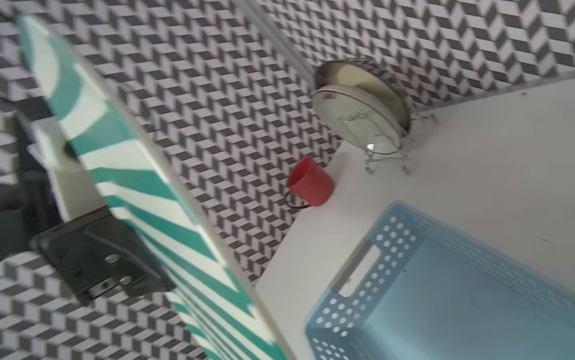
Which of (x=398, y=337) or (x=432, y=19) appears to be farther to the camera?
(x=432, y=19)

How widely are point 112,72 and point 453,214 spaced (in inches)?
26.39

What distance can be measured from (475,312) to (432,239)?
0.326 feet

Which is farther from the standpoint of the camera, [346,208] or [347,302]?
[346,208]

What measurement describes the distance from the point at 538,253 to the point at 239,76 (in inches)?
26.75

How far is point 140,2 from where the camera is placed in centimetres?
67.7

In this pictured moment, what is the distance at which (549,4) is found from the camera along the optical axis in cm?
33.3

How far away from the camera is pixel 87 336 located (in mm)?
657

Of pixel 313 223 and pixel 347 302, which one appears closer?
pixel 347 302

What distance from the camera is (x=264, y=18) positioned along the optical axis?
0.745 meters

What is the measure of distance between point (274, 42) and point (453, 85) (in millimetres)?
439

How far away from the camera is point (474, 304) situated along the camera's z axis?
0.926 ft

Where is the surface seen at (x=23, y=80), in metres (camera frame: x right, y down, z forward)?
(-0.431, -0.149, 0.621)

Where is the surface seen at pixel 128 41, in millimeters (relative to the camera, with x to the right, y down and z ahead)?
(-294, -242, 675)

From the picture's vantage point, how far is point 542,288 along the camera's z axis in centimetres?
20.5

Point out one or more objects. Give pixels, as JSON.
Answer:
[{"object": "plate", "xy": [130, 194]}]

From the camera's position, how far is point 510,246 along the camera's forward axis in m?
0.289

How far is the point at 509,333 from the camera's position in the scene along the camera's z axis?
24.2cm
